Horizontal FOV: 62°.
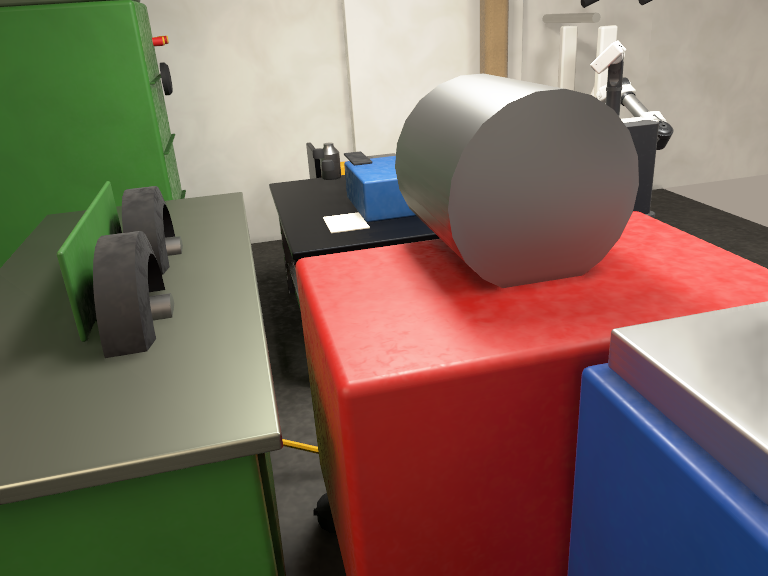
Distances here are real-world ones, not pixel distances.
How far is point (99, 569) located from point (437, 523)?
850mm

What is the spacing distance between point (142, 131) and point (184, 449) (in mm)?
3241

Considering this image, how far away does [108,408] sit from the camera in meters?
1.630

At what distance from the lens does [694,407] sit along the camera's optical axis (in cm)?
115.6

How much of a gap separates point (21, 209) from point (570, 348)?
3926 mm

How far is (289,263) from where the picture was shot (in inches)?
172.90

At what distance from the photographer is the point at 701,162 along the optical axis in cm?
637.4

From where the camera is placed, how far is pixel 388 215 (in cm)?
334.2

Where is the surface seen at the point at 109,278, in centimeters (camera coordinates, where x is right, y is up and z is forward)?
(-81.4, 2.8, 189.3)

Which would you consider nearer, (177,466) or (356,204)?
(177,466)

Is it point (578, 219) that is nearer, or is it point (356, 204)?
point (578, 219)

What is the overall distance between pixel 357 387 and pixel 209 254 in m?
1.494

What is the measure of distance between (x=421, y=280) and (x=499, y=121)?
1.694 ft

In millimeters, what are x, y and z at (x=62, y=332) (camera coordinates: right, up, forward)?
(-1038, -144, 2061)

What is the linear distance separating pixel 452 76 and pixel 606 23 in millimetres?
1513

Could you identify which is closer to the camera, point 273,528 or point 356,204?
point 273,528

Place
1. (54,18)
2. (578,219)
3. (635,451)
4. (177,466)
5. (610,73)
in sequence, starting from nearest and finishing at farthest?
1. (635,451)
2. (177,466)
3. (578,219)
4. (610,73)
5. (54,18)

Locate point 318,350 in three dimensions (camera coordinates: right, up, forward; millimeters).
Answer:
(-175, -167, 1709)

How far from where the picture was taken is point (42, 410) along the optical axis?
1.640 metres

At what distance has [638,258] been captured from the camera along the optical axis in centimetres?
194.1

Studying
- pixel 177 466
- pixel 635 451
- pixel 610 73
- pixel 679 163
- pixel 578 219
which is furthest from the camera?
pixel 679 163

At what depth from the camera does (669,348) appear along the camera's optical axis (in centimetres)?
130.1

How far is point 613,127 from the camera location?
169.5cm
